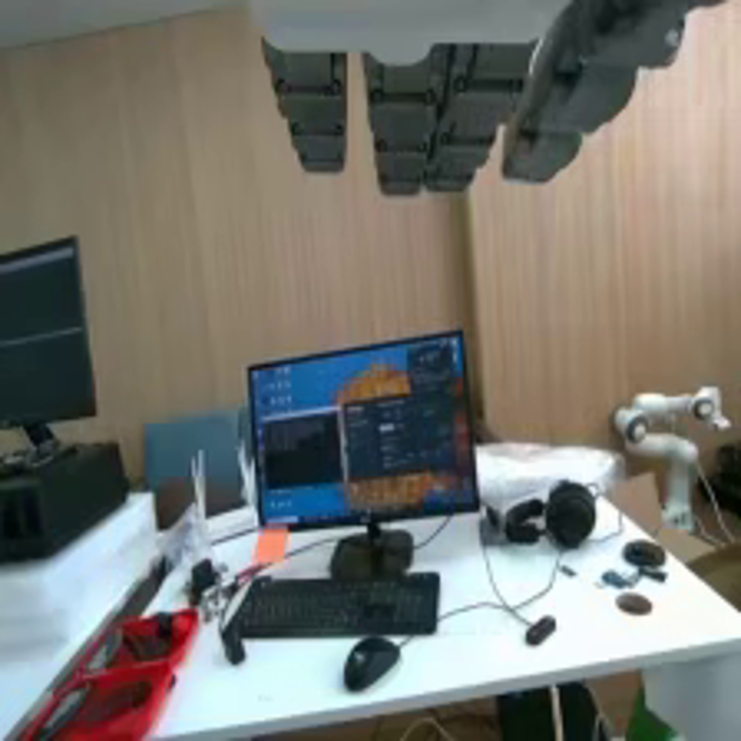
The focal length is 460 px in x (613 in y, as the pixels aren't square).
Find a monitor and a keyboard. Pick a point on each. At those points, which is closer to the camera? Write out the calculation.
Monitor: pixel (44, 352), depth ≈ 108.4 cm
Keyboard: pixel (408, 607), depth ≈ 90.7 cm
Depths: 90.7 < 108.4
Closer to the camera: keyboard
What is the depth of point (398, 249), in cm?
269.7
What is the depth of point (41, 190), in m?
2.764
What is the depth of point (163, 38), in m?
2.698
